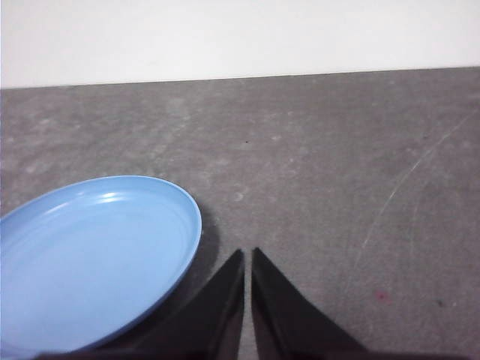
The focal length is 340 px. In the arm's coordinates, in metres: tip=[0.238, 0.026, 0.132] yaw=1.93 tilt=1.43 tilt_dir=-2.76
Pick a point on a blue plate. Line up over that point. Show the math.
Blue plate: at (90, 258)
Going straight down, the gripper lands: below the picture
Gap right in the picture ≈ -0.151 m
Gap up in the picture ≈ 0.130 m
Picture right, in the arm's axes = (cos(yaw), sin(yaw)) = (cos(1.93), sin(1.93)) = (-0.352, 0.936)
Picture up, in the arm's axes = (-sin(yaw), cos(yaw)) = (-0.936, -0.352)
Move = gap right × picture right + gap up × picture up = -0.151 × (-0.352, 0.936) + 0.130 × (-0.936, -0.352) = (-0.069, -0.187) m
Goal = tip + move = (0.238, 0.026) + (-0.069, -0.187) = (0.169, -0.161) m
Length of the move = √((-0.069)² + (-0.187)²) = 0.199 m
Lined up before moving (within 0.02 m)? 0.199 ≥ 0.02, so no
